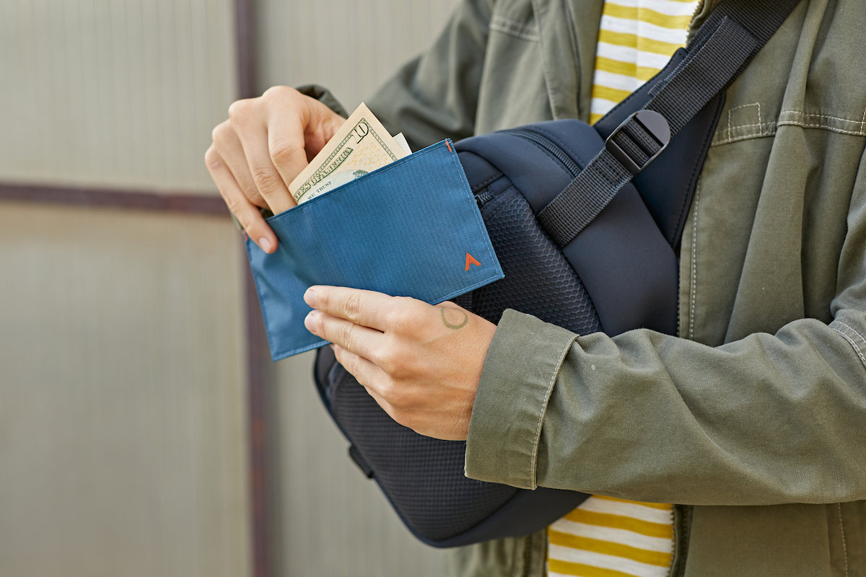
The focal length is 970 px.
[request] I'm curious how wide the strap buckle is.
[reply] ~0.053 m
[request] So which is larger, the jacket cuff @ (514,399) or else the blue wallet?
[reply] The blue wallet
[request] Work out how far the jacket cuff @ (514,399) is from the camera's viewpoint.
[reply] ~0.740 m
